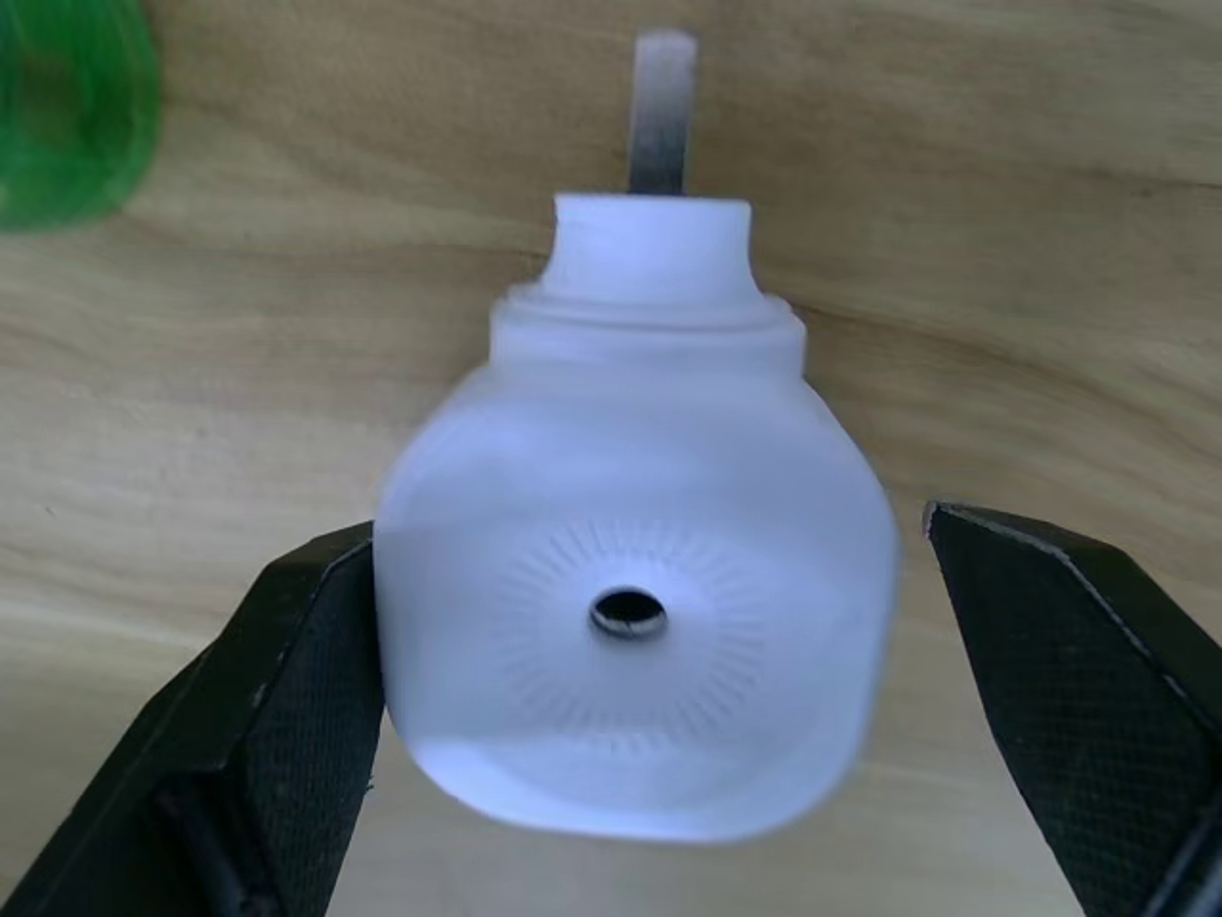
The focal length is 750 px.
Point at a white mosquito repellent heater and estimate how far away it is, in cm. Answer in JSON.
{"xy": [638, 545], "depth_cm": 7.8}
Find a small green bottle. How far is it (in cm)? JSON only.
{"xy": [79, 58], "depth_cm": 9.4}
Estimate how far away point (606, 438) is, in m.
0.077
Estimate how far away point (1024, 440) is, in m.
0.116
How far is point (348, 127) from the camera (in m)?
0.104
